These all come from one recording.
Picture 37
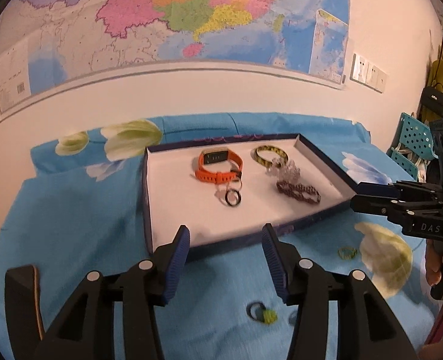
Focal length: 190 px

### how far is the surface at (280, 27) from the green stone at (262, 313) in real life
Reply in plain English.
46.9 cm

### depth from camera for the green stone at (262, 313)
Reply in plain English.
The camera is 12.9 cm from the green stone at (262, 313).

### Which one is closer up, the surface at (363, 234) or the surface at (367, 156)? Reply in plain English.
The surface at (363, 234) is the nearer one.

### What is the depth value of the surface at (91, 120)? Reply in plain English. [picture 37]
Maybe 29.0 cm.

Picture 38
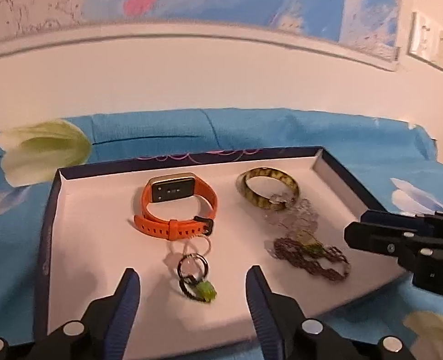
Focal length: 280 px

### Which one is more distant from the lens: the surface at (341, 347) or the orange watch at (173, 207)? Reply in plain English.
The orange watch at (173, 207) sits farther back.

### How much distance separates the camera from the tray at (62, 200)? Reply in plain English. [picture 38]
Roughly 22.5 cm from the viewpoint.

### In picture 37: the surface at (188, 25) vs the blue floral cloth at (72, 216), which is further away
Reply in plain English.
The surface at (188, 25) is further.

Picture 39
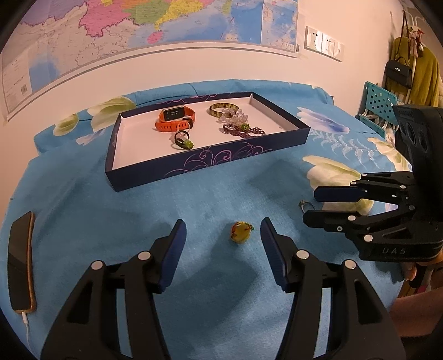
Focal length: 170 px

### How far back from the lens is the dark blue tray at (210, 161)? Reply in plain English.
The camera is 20.5 cm from the dark blue tray at (210, 161).

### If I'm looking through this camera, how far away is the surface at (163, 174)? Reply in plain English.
Roughly 18.8 cm.

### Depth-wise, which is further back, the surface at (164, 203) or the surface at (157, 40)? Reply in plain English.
That would be the surface at (157, 40).

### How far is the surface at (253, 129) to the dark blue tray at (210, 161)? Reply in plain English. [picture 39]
About 11.4 cm, straight-line.

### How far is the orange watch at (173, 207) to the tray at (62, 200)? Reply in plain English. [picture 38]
It's about 10.3 cm.

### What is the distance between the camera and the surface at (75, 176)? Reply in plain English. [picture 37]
Looks like 24.7 cm.

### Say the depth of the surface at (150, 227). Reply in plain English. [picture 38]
Close to 21.2 cm.

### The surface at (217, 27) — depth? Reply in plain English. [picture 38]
Maybe 29.8 cm.

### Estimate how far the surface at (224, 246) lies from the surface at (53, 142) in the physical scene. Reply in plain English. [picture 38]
About 22.9 cm, straight-line.

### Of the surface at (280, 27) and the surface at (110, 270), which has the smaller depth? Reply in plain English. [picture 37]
The surface at (110, 270) is closer to the camera.

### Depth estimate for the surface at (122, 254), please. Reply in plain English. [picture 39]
Its depth is about 12.1 cm.

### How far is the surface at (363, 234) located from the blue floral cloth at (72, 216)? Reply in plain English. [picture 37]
Roughly 40.0 cm in a straight line.

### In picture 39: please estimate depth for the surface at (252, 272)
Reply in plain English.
That's 12.0 cm.

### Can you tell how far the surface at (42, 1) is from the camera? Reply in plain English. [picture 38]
Roughly 21.0 cm.

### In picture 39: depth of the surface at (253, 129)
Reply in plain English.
Its depth is about 27.5 cm.

